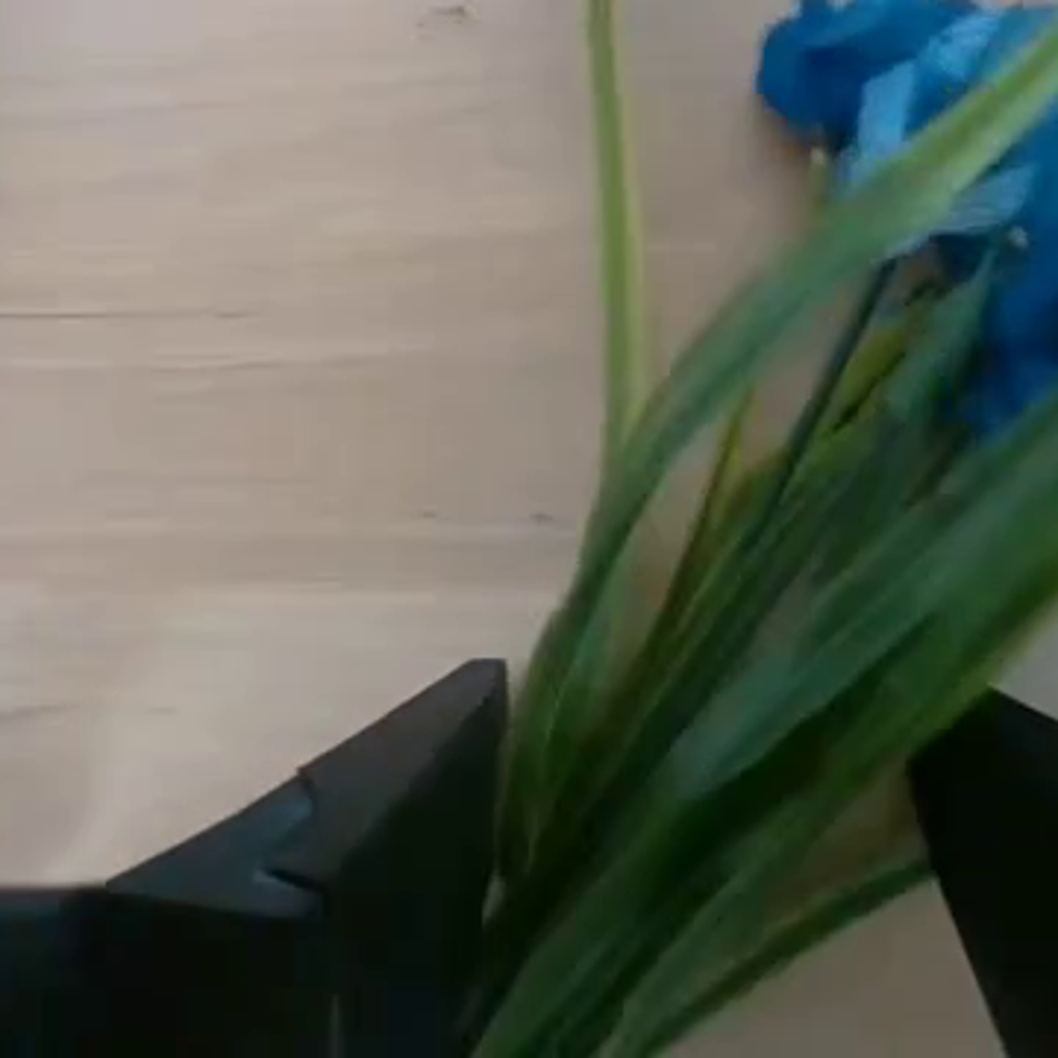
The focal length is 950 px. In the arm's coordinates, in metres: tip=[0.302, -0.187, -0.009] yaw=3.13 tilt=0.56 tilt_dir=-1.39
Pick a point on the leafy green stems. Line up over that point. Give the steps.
Leafy green stems: pixel (800, 592)
Going straight down, the gripper lands at: (720, 695)
Offset right in the image ≈ 0.009 m
Offset up in the image ≈ 0.011 m
Image right, in the arm's axes = (cos(yaw), sin(yaw)) = (cos(3.13), sin(3.13)) = (-1.000, 0.012)
Image up, in the arm's axes = (-sin(yaw), cos(yaw)) = (-0.012, -1.000)
Move = offset right × image right + offset up × image up = 0.009 × (-1.000, 0.012) + 0.011 × (-0.012, -1.000) = (-0.009, -0.011) m
Goal = tip + move = (0.302, -0.187) + (-0.009, -0.011) = (0.293, -0.198) m
Distance to move = √((-0.009)² + (-0.011)²) = 0.014 m
Lined up already (within 0.02 m)? 0.014 < 0.02, so yes
